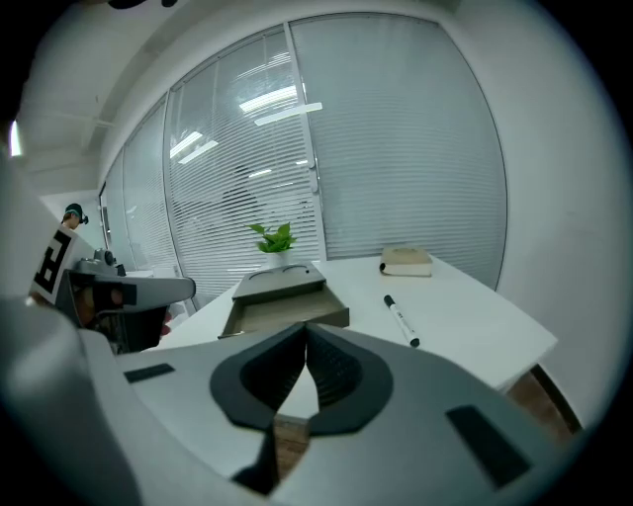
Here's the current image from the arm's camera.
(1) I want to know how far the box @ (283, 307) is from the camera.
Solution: Maybe 13.7 inches.
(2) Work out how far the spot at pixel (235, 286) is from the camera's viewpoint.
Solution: About 20.6 inches.
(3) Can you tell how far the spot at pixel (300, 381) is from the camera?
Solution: Approximately 6.5 inches.
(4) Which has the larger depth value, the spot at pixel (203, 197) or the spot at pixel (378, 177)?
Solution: The spot at pixel (203, 197) is deeper.
